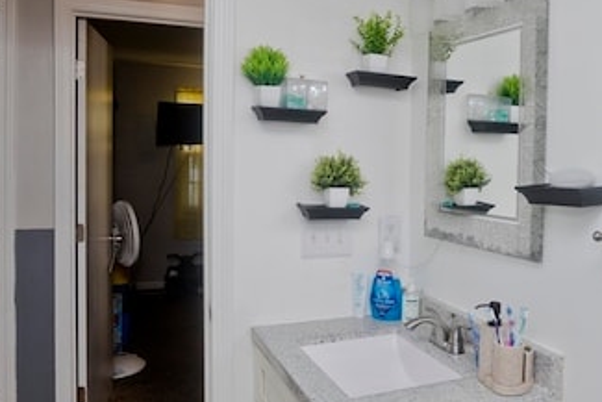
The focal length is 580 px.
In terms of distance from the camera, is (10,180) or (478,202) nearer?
(478,202)

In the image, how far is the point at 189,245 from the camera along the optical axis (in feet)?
20.7

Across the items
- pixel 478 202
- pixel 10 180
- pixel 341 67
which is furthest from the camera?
pixel 10 180

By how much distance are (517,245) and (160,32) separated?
3.73 metres

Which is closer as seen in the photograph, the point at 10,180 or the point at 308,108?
the point at 308,108

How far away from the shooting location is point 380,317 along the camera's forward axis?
78.2 inches

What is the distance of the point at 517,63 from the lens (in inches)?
58.6

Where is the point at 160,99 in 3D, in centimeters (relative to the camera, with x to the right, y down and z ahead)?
(-134, -102, 591)

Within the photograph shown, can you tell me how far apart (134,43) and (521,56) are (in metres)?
4.18

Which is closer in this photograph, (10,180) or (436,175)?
(436,175)

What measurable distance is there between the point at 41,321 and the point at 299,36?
1.83m

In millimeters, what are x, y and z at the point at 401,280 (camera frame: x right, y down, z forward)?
(355, 273, 2041)

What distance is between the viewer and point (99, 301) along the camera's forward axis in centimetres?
321

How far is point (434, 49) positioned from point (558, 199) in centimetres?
87

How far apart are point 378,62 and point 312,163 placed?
0.41 meters

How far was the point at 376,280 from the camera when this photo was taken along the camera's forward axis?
1992mm

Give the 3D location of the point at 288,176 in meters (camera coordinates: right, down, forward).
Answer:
(-0.04, -0.09, 1.98)

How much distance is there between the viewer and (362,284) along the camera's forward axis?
2.05 m

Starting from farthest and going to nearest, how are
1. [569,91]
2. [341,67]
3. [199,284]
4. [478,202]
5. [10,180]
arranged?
[199,284], [10,180], [341,67], [478,202], [569,91]

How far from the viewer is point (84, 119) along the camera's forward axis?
2901 millimetres

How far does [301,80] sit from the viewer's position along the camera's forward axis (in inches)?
74.8

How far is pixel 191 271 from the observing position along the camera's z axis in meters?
5.91

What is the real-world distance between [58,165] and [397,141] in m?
1.61
